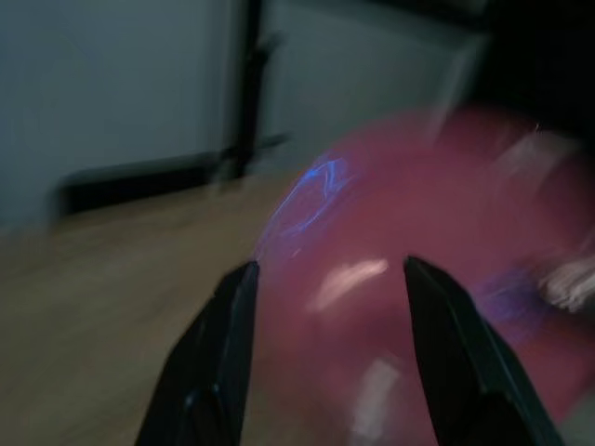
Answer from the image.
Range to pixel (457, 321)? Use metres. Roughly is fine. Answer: about 0.08 metres
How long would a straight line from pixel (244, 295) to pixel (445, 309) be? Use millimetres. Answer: about 46 millimetres
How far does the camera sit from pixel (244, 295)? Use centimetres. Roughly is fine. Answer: about 9 centimetres
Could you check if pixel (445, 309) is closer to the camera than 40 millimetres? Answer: no
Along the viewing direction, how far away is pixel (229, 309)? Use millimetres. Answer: about 81 millimetres
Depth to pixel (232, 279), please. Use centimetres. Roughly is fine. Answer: about 9 centimetres
